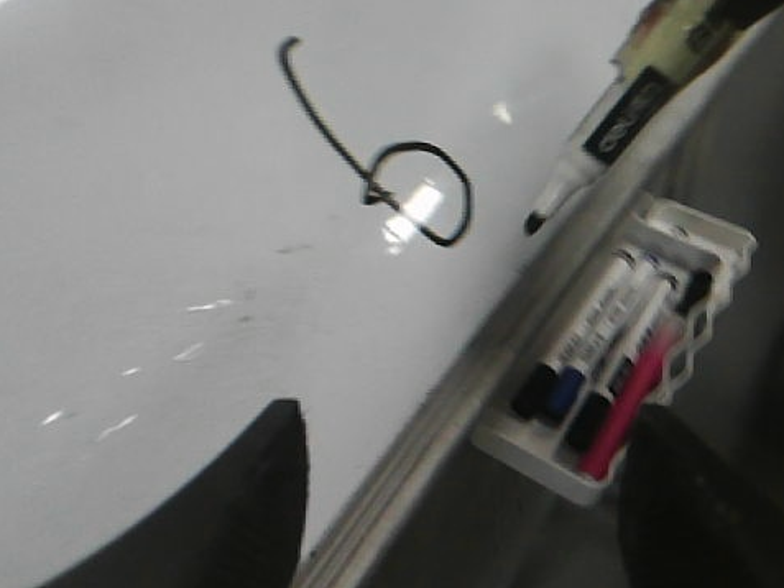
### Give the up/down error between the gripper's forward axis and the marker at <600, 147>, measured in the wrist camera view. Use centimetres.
Up by 1.4 centimetres

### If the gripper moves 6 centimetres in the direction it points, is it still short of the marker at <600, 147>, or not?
Yes

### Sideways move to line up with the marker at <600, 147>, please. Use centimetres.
Right by 3.9 centimetres

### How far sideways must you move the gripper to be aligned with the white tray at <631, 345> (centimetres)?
Right by 10.6 centimetres

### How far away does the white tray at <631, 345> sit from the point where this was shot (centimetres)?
49.6 centimetres

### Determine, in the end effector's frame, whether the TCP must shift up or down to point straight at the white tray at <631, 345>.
Down

